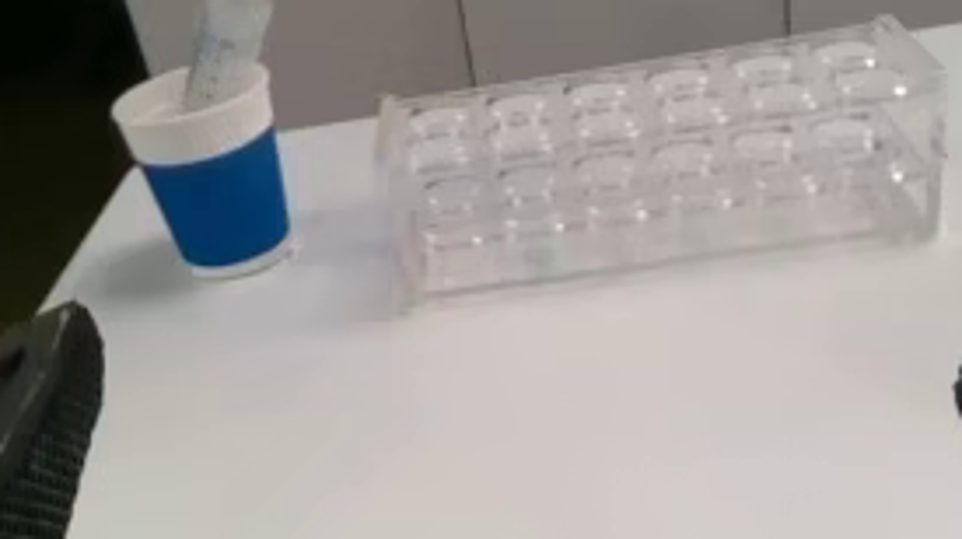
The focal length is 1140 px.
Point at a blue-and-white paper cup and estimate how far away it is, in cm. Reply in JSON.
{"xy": [208, 152], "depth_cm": 53.4}
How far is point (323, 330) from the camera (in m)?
0.521
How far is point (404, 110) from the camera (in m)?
0.529
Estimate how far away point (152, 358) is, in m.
0.529
